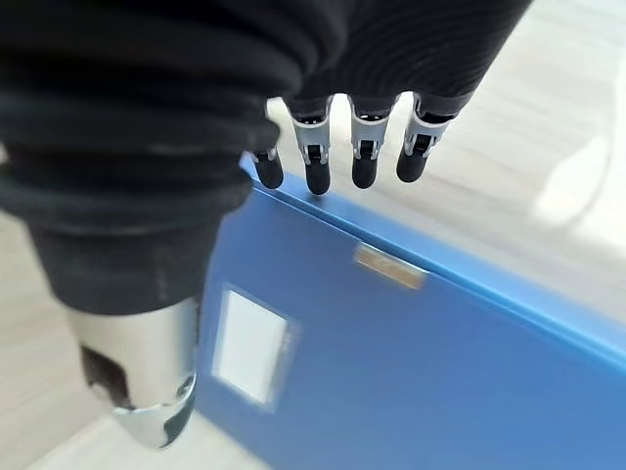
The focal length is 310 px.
(1) Depth order question: does the surface at [152, 146] come after the surface at [570, 197] going away from the camera? (Y/N)
Solution: N
(2) Depth order question: does the surface at [152, 373] come after the surface at [559, 26] going away from the camera? (Y/N)
Solution: N
(3) Depth order question: does the surface at [552, 374] come after the surface at [314, 87] going away from the camera? (Y/N)
Solution: Y
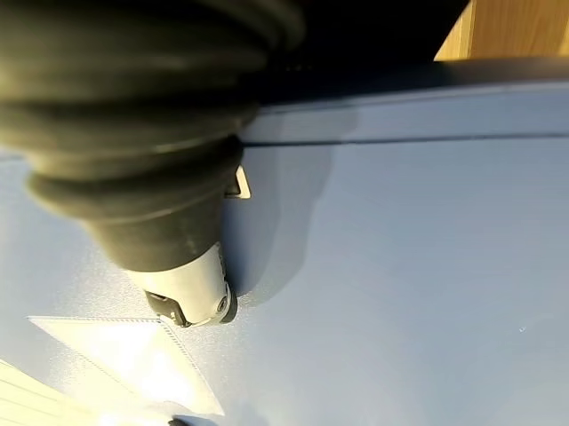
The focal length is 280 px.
(4) Depth order question: does the surface at [146, 331] come after the surface at [371, 135] going away from the camera? (Y/N)
Solution: Y
(5) Depth order question: does the surface at [104, 328] come after the surface at [286, 228] going away from the camera? (Y/N)
Solution: Y
